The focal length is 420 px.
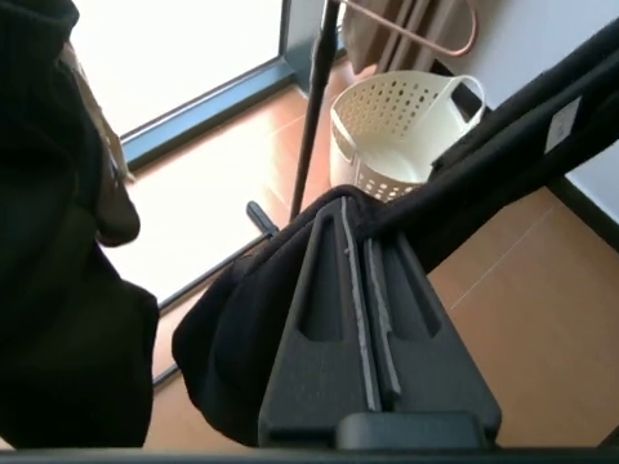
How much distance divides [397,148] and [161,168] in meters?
0.774

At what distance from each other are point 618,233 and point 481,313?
0.608m

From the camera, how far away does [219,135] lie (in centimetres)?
137.5

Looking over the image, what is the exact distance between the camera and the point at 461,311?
50.50 inches

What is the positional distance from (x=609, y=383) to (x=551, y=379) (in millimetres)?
200

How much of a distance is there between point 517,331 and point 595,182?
60.5cm

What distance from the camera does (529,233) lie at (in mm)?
1429

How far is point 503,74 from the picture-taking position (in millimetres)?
1453

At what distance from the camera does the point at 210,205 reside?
50.43 inches

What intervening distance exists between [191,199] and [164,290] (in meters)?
0.288

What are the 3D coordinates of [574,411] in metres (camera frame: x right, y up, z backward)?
(0.791, -0.538, -1.207)

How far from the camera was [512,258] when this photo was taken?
4.532 ft

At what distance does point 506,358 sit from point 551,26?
1027mm

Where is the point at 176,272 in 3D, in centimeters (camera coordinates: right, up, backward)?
(-37.8, -11.5, -119.3)

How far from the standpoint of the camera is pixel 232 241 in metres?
1.252

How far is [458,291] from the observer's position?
1307 mm

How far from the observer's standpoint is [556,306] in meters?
1.336

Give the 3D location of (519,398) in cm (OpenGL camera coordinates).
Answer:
(61.9, -49.4, -120.4)
